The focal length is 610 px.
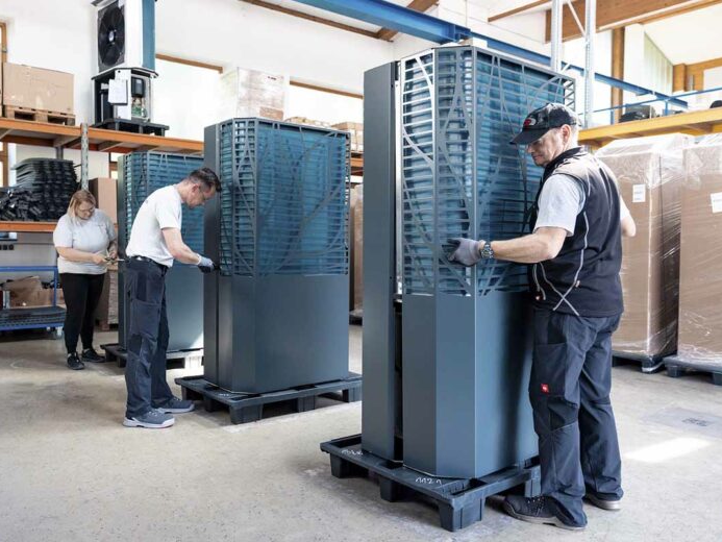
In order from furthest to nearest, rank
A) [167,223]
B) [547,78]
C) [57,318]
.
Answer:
[57,318], [167,223], [547,78]

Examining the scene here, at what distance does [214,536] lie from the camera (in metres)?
2.41

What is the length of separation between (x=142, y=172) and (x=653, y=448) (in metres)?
4.57

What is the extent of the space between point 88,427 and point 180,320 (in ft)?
5.82

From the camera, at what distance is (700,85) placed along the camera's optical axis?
50.4ft

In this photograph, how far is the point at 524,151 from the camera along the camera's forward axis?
280 centimetres

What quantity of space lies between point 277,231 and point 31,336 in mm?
4702

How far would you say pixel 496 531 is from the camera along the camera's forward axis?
2.49 m

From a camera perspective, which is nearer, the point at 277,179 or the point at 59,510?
the point at 59,510

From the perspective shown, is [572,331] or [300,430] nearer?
[572,331]

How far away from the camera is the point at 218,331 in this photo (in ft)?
14.1

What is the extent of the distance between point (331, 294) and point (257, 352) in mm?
678

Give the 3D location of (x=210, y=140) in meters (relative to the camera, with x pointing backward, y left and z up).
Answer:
(-4.30, 1.06, 0.92)

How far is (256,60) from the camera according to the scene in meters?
10.6

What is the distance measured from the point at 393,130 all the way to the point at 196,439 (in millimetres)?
2173

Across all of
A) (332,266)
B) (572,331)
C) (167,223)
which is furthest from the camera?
(332,266)

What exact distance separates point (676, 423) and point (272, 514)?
277 centimetres

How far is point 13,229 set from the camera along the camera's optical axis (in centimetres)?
679

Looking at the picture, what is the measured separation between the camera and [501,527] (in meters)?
2.52

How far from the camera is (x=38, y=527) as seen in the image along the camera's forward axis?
2476mm

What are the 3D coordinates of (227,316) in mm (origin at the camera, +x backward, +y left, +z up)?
(-4158, 908, -308)

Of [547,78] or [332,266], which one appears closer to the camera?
[547,78]

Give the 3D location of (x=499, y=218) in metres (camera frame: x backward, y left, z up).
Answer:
(-2.70, -0.61, 0.23)
